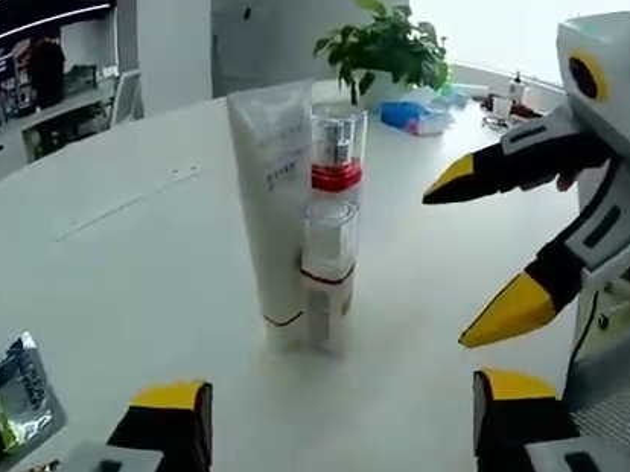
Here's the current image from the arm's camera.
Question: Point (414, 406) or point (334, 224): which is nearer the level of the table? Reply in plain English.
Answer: The one that's lower is point (414, 406).

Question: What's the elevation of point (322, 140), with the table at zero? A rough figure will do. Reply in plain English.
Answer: Point (322, 140) is 150 millimeters above the table.

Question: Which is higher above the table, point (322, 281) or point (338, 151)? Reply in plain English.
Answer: Of point (322, 281) and point (338, 151), point (338, 151) is higher.

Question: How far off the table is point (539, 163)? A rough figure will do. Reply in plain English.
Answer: Relative to the table, the height of point (539, 163) is 160 millimeters.

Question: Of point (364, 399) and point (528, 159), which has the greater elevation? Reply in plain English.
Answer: The one that's higher is point (528, 159).

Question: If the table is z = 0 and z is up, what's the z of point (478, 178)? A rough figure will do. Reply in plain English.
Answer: Relative to the table, the height of point (478, 178) is 139 millimeters.

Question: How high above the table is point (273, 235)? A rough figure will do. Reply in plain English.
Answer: Measured up from the table, point (273, 235) is at 110 millimeters.

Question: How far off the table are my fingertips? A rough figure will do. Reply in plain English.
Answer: To bring its tips level with the table, the hand must descend 103 millimeters.

